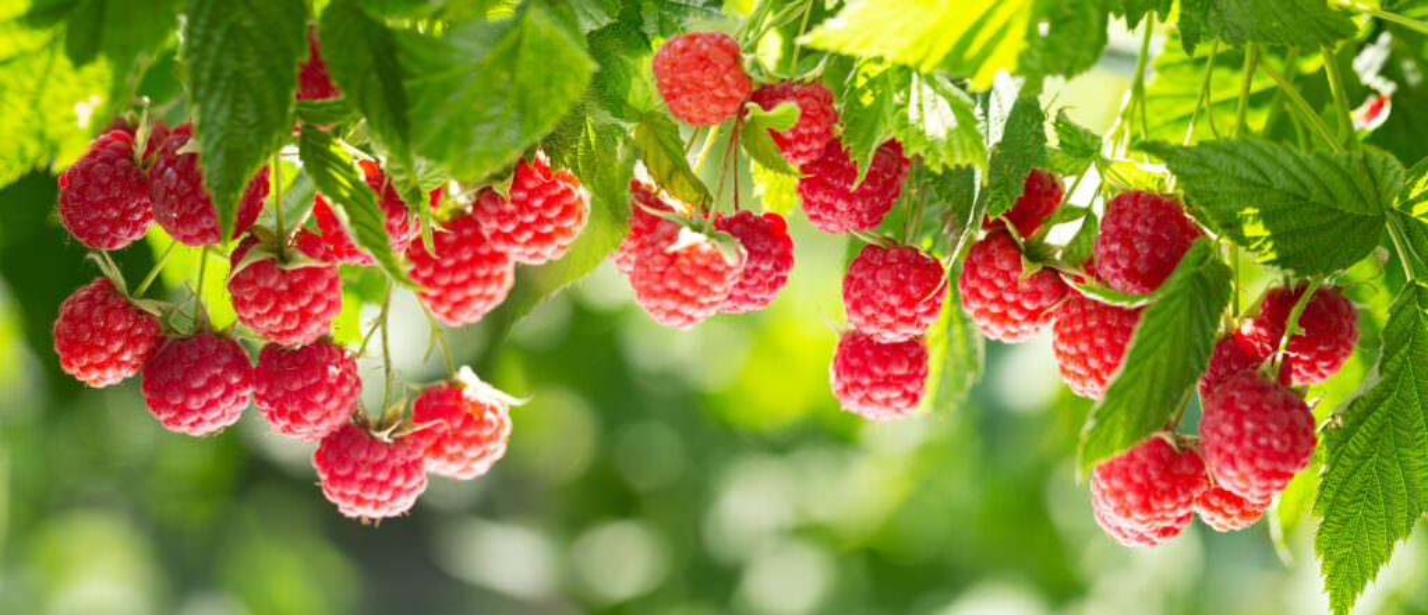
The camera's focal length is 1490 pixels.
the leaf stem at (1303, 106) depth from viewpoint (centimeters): 31.9
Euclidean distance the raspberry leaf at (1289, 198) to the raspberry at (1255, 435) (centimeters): 4.6
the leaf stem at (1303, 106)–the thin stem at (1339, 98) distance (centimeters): 0.9
